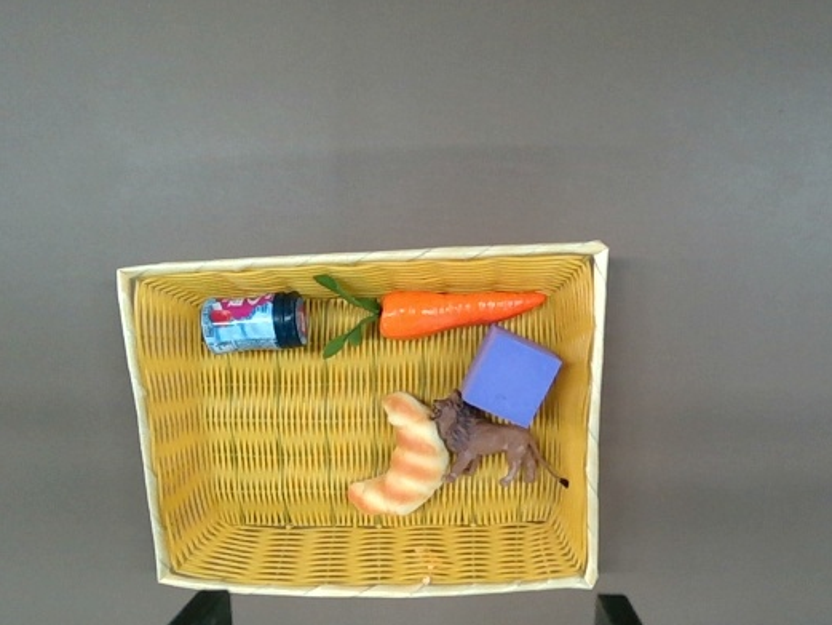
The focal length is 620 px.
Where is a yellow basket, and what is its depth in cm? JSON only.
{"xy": [256, 437], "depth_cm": 57.4}
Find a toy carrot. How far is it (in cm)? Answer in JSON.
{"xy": [409, 315], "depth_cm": 51.6}
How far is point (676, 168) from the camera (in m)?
0.522
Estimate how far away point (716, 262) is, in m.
0.535
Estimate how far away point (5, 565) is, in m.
0.607
